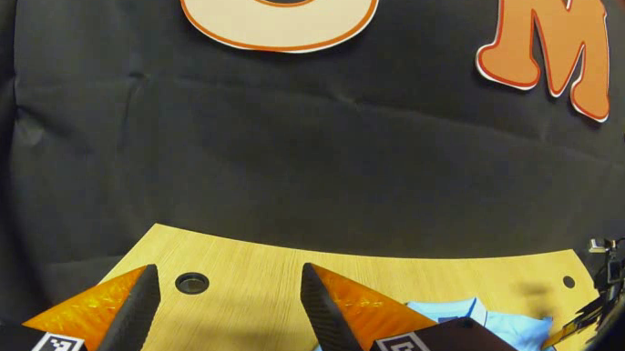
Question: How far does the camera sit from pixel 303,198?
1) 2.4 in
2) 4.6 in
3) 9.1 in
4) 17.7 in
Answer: 4

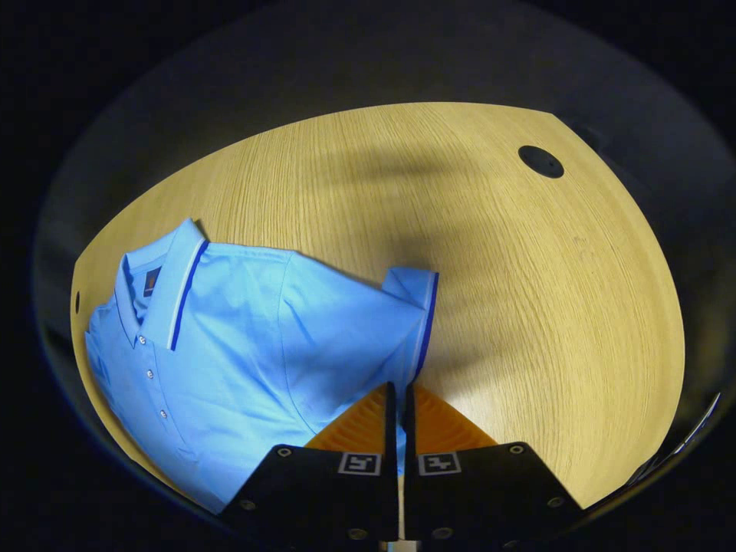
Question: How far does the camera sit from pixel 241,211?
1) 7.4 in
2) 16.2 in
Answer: 1

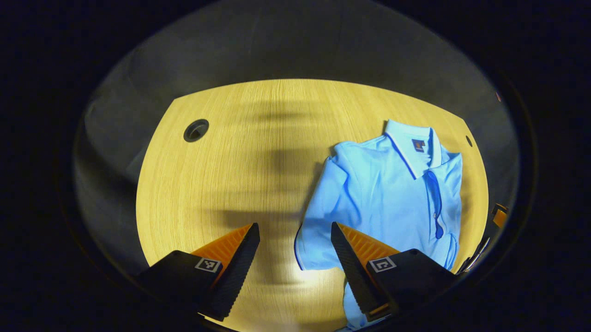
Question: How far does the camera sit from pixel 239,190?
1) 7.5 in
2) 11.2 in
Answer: 1

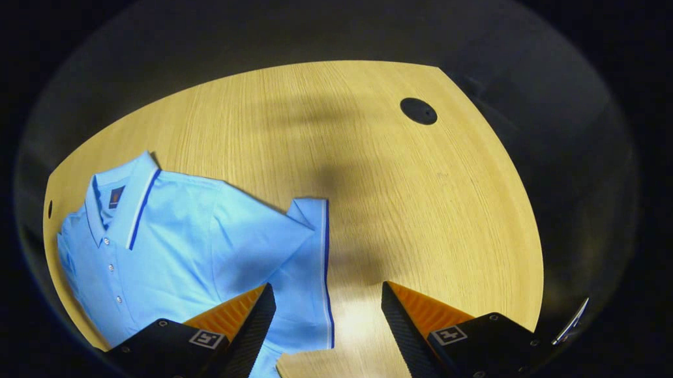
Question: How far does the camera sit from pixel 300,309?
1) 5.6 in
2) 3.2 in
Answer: 1

